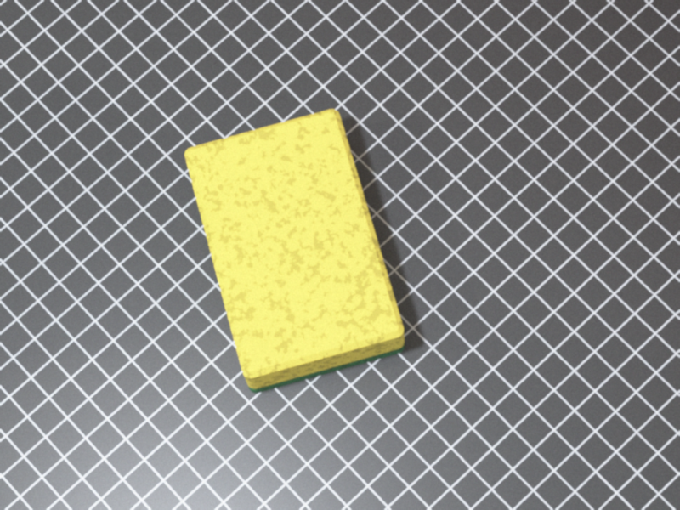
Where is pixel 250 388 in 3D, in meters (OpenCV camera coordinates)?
(-0.034, 0.051, 0.674)

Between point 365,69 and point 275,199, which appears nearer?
point 275,199

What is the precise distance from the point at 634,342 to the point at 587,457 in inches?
1.93

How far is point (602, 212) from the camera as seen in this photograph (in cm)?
69.4

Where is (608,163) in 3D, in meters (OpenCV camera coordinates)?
(0.107, -0.036, 0.700)

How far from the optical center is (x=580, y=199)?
0.696 metres

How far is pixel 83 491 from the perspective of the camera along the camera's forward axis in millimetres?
669

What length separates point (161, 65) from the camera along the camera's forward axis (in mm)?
723

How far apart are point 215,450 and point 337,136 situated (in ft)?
0.426

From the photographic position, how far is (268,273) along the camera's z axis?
66.4 centimetres

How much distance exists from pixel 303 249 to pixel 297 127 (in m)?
0.050

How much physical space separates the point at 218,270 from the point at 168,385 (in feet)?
0.167

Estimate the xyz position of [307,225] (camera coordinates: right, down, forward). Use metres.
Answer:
(-0.012, -0.011, 0.669)

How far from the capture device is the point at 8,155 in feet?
2.341

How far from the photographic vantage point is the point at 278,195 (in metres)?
0.674

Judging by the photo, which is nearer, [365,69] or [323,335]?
[323,335]

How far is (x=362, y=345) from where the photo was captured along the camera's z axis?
0.655m

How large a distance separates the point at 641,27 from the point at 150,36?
0.202 m

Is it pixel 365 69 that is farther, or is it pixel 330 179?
pixel 365 69

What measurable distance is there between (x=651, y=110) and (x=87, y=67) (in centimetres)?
23.1

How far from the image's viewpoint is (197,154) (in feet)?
2.233
